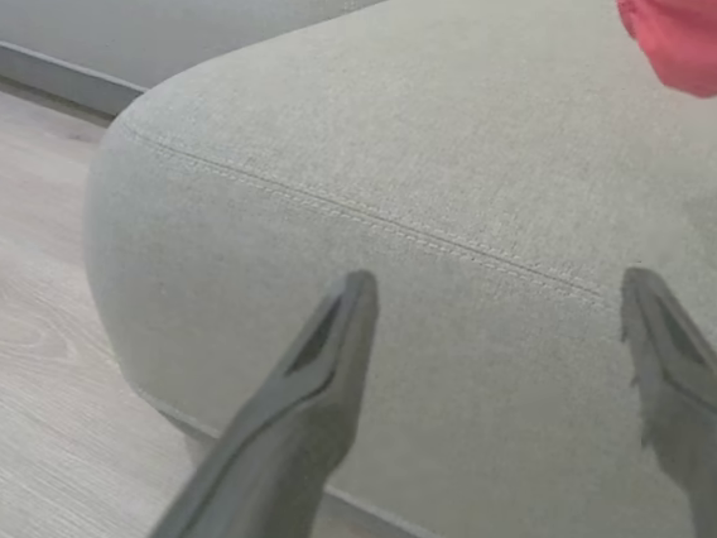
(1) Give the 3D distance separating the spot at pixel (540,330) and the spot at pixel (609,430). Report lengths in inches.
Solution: 3
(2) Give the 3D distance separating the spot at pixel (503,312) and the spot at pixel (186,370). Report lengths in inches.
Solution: 11
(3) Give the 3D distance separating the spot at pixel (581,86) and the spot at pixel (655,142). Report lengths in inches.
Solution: 4
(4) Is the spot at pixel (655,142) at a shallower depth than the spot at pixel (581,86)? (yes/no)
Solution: yes
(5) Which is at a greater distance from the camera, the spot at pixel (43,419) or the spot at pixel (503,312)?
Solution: spot at pixel (43,419)
